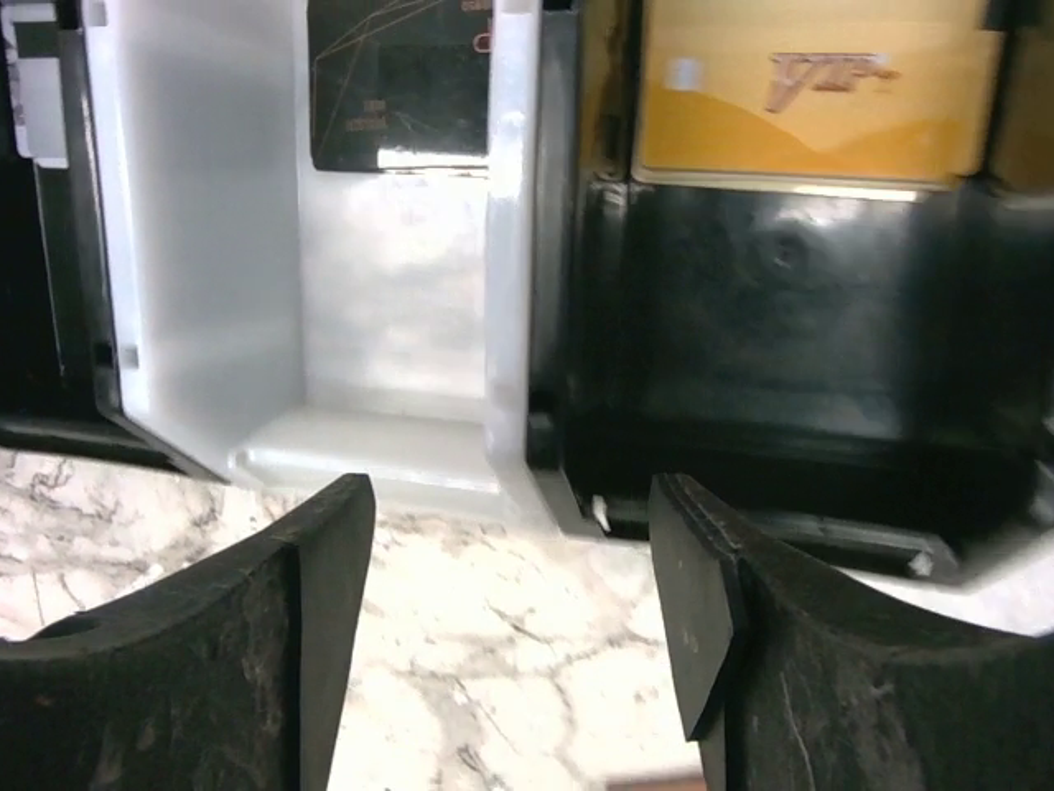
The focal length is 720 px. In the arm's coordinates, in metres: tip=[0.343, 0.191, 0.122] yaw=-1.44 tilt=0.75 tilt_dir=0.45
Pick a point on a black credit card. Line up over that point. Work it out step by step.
Black credit card: pixel (402, 50)
Going straight down, the gripper lands at: (547, 456)
Offset right in the picture ≈ -0.066 m
Offset up in the picture ≈ 0.117 m
Picture right, in the arm's axes = (cos(yaw), sin(yaw)) = (cos(-1.44), sin(-1.44)) = (0.130, -0.991)
Picture up, in the arm's axes = (-sin(yaw), cos(yaw)) = (0.991, 0.130)
Move = offset right × picture right + offset up × picture up = -0.066 × (0.130, -0.991) + 0.117 × (0.991, 0.130) = (0.107, 0.081) m
New position = tip + move = (0.343, 0.191) + (0.107, 0.081) = (0.450, 0.272) m
Length of the move = √(0.107² + 0.081²) = 0.134 m
Lined up already (within 0.02 m)? 0.134 ≥ 0.02, so no
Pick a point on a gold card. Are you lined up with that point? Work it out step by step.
Gold card: pixel (804, 91)
Going straight down, the gripper lands at: (547, 456)
Offset right in the picture ≈ 0.059 m
Offset up in the picture ≈ 0.093 m
Picture right, in the arm's axes = (cos(yaw), sin(yaw)) = (cos(-1.44), sin(-1.44)) = (0.130, -0.991)
Picture up, in the arm's axes = (-sin(yaw), cos(yaw)) = (0.991, 0.130)
Move = offset right × picture right + offset up × picture up = 0.059 × (0.130, -0.991) + 0.093 × (0.991, 0.130) = (0.100, -0.046) m
New position = tip + move = (0.343, 0.191) + (0.100, -0.046) = (0.443, 0.145) m
Length of the move = √(0.100² + (-0.046)²) = 0.110 m
Lined up (within 0.02 m)? 0.110 ≥ 0.02, so no
